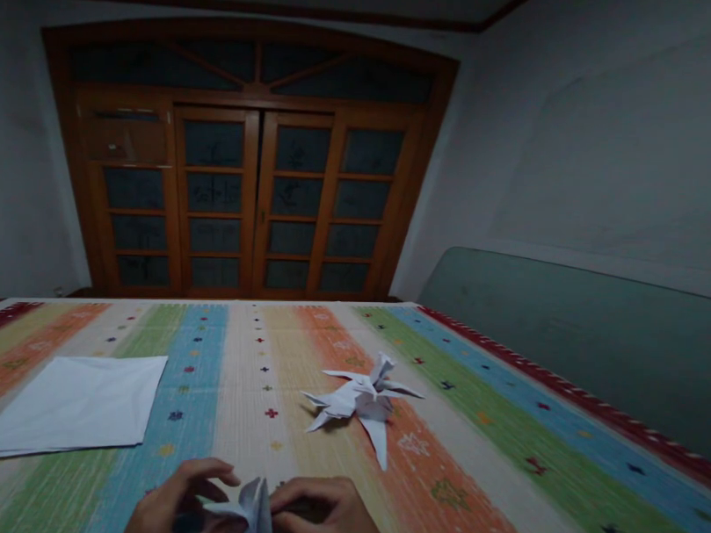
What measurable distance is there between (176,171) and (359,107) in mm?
1408

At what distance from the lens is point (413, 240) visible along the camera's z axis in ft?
8.538

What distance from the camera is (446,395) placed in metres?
0.581

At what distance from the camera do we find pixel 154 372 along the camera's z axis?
0.416 meters

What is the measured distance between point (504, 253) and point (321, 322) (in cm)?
146.9

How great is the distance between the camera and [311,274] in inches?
99.02

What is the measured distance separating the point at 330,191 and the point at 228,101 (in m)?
1.028

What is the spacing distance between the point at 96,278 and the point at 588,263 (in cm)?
310.2

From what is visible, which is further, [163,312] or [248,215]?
[248,215]

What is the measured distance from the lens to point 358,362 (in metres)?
0.619

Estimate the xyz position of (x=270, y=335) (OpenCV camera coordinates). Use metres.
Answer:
(-0.205, 0.230, 0.654)

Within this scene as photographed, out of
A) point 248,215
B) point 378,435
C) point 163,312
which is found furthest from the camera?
point 248,215

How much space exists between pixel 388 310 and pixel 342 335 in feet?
0.902

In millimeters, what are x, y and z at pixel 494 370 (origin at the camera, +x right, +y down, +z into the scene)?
(286, 303, 727)

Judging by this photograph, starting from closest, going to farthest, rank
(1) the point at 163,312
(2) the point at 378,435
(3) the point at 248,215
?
(2) the point at 378,435
(1) the point at 163,312
(3) the point at 248,215

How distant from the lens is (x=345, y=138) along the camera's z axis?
2054 millimetres

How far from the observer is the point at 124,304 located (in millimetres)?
643

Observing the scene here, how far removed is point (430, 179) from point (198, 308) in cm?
217.2

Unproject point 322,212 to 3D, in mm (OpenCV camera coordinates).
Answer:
(-267, -580, 2258)

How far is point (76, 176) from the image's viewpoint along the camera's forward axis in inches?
56.93

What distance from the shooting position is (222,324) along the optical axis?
25.86 inches
